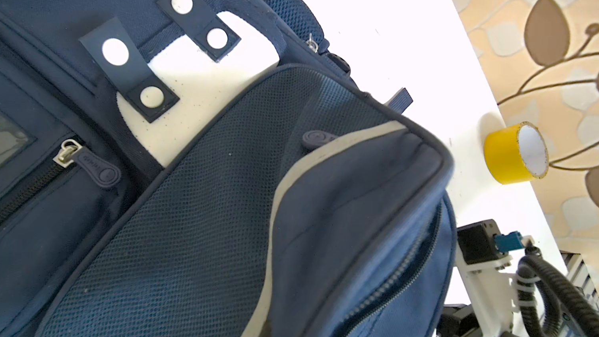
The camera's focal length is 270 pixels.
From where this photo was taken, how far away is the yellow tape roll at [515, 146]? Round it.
16 inches

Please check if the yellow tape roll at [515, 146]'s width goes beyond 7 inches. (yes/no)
no

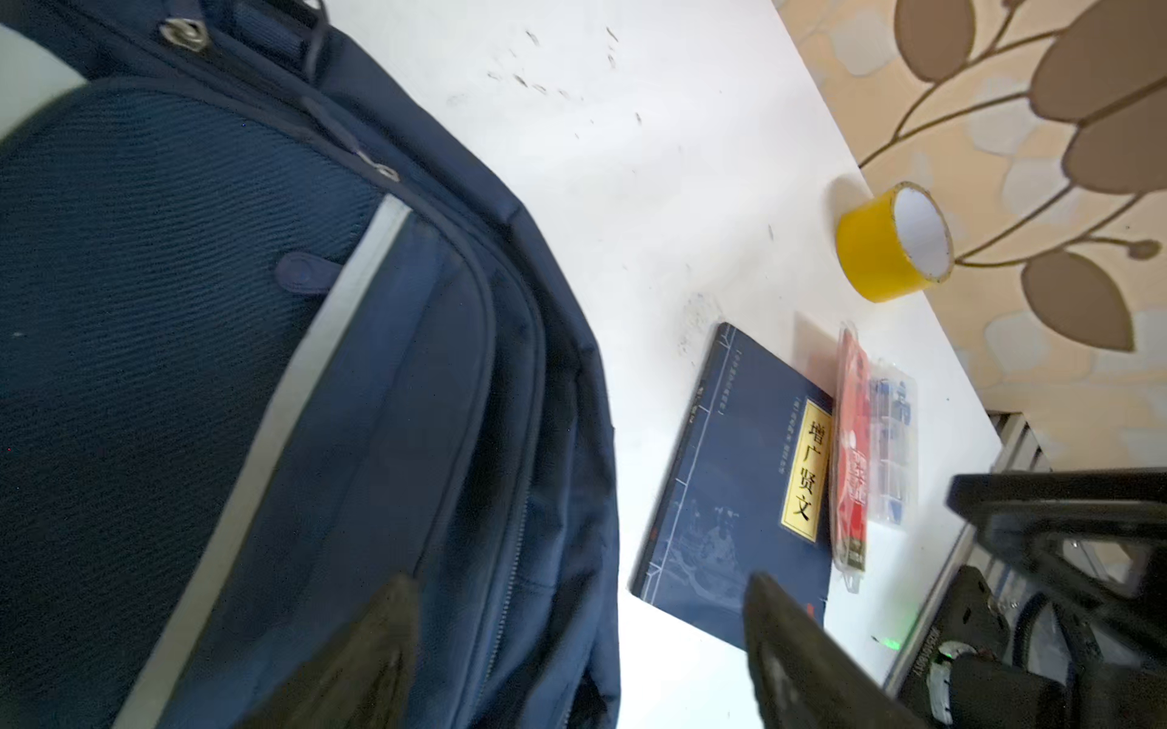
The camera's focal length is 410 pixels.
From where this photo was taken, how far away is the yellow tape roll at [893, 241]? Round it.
13 inches

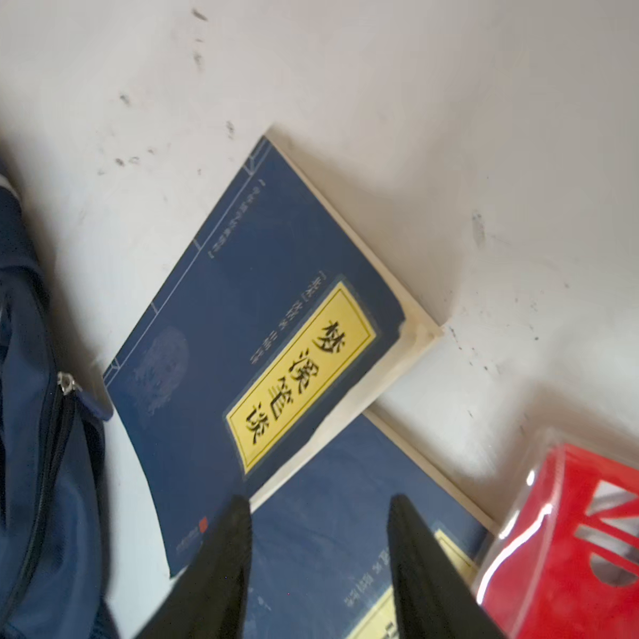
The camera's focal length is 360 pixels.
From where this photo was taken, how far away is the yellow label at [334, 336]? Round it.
7 inches

